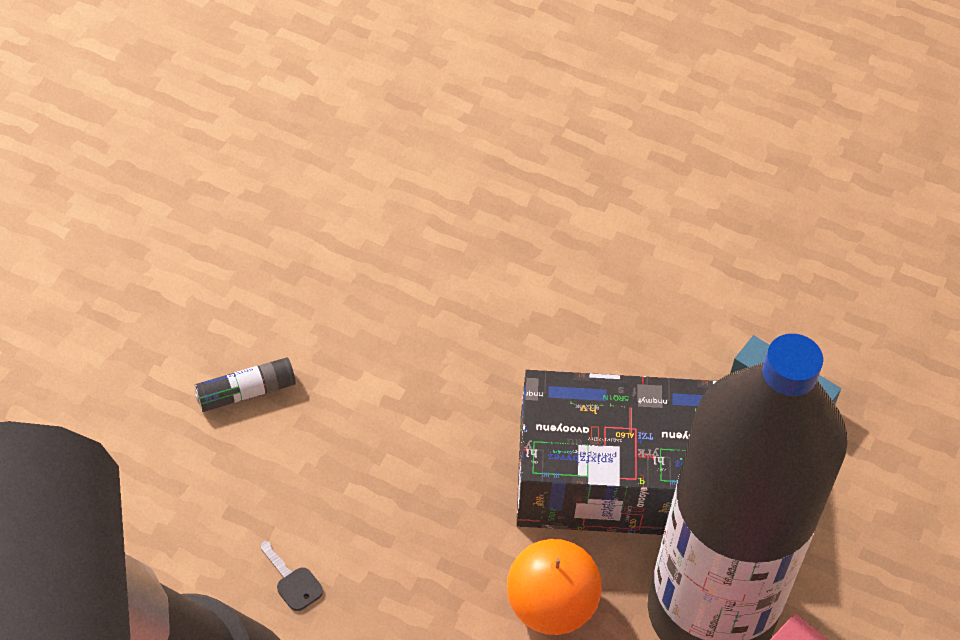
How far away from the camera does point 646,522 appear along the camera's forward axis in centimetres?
122.6

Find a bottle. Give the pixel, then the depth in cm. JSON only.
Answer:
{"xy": [748, 498], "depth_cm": 99.9}

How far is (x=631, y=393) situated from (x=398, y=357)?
188mm

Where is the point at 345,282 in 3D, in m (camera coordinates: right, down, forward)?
(-0.102, -0.028, 1.353)

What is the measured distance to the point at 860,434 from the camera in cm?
129.3

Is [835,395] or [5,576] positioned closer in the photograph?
[5,576]

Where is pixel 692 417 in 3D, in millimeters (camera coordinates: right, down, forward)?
(145, 67, 1220)

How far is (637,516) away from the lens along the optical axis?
4.002 ft

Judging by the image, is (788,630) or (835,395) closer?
(788,630)

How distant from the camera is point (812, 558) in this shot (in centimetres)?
123.5

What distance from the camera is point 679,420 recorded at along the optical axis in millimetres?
1218

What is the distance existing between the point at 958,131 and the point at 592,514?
1.605 feet

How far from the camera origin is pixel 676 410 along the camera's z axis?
122.3 cm

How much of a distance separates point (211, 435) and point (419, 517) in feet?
0.532

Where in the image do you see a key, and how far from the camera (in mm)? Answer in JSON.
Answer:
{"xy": [294, 582], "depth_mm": 1207}

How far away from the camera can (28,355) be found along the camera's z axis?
1.306 meters

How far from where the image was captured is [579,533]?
4.067 ft

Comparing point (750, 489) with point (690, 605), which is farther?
point (690, 605)

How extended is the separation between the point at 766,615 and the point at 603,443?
6.34 inches
